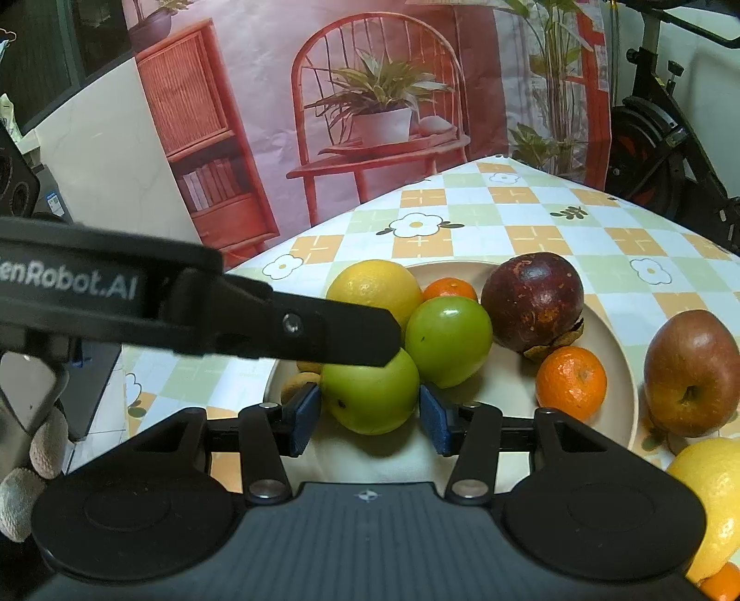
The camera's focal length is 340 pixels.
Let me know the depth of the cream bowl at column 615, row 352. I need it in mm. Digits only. 149
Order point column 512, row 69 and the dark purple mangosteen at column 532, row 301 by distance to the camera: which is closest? dark purple mangosteen at column 532, row 301
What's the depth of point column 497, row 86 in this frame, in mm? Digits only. 695
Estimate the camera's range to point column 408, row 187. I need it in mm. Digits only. 438
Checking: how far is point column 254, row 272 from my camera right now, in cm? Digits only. 33.5
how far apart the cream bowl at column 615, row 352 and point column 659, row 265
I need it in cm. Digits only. 16.3
